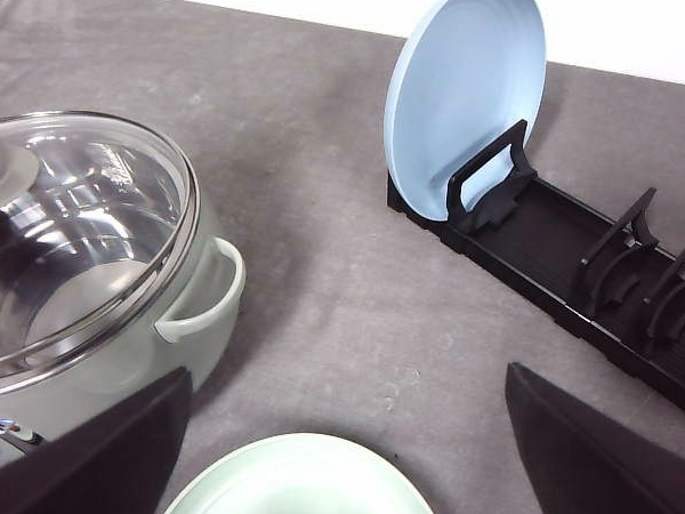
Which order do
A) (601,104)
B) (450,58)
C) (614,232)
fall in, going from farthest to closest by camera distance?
(601,104) > (450,58) > (614,232)

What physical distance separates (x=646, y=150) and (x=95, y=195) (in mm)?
542

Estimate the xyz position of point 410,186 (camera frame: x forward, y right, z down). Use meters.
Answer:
(0.438, 0.058, -0.060)

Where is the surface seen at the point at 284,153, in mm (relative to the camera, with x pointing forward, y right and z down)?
(577, -64, -115)

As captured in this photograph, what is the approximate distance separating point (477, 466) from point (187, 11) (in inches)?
28.72

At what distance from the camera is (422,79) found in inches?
16.15

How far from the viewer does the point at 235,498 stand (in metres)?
0.358

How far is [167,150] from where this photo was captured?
38.3 centimetres

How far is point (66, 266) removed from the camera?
462 mm

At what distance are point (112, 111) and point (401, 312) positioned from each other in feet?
1.463

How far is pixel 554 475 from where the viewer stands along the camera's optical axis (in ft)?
0.332

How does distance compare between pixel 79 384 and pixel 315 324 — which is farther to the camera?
pixel 315 324

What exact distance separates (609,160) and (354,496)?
0.421 meters

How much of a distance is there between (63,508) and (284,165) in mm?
509

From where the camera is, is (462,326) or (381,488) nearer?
(381,488)

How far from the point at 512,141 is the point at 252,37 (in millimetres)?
425

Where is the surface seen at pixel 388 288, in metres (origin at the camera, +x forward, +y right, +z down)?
(0.462, 0.042, 0.028)

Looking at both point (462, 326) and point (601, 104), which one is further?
point (601, 104)

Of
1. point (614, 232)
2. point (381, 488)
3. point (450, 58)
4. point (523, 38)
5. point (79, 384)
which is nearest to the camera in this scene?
point (79, 384)

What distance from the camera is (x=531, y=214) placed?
495 mm

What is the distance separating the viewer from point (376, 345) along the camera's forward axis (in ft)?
1.411

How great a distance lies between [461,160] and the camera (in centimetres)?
48.1

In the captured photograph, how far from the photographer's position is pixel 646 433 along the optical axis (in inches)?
14.76
